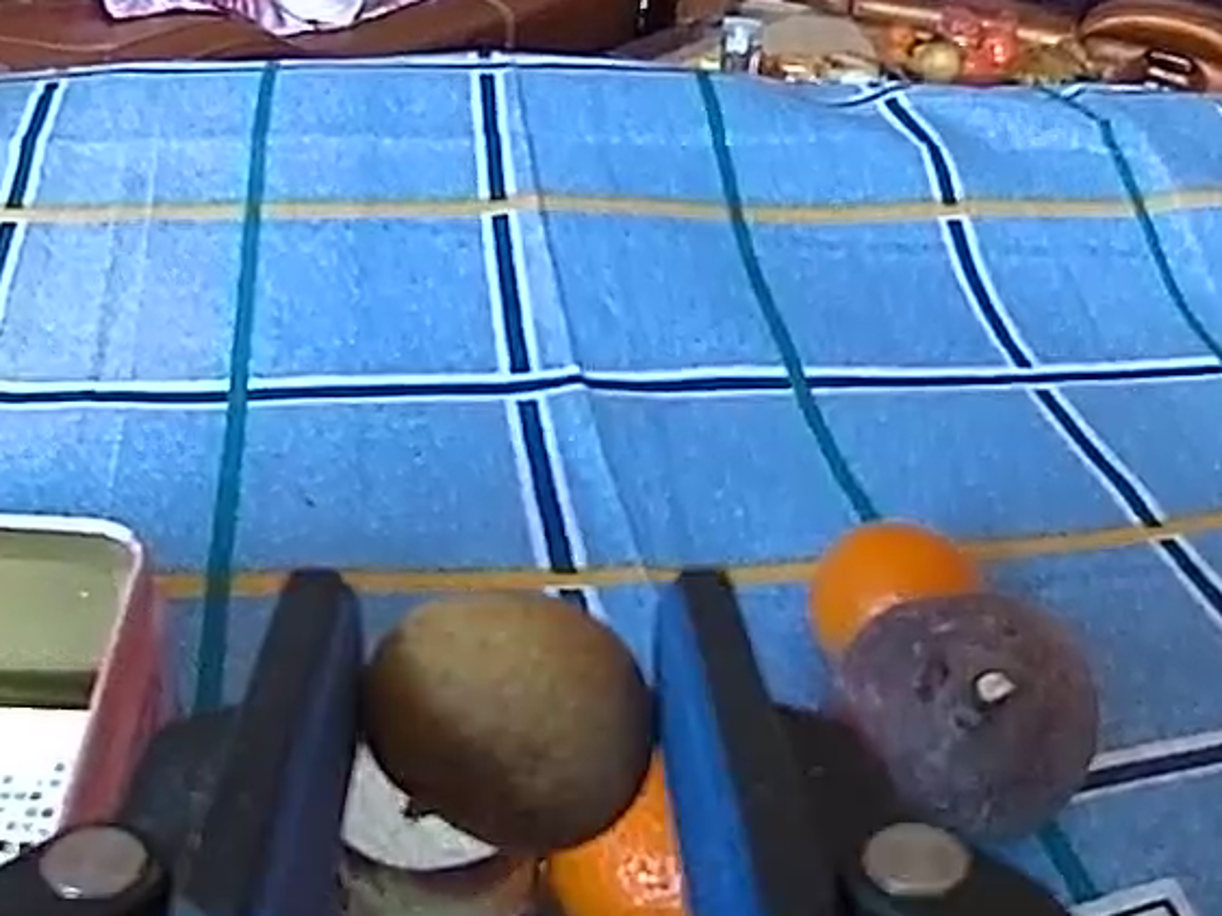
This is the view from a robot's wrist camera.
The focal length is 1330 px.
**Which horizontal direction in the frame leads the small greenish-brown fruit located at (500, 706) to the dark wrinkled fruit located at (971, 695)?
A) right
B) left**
A)

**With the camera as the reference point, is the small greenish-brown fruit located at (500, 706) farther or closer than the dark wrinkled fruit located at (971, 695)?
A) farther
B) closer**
B)

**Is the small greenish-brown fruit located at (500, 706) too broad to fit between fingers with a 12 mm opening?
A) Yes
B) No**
A)

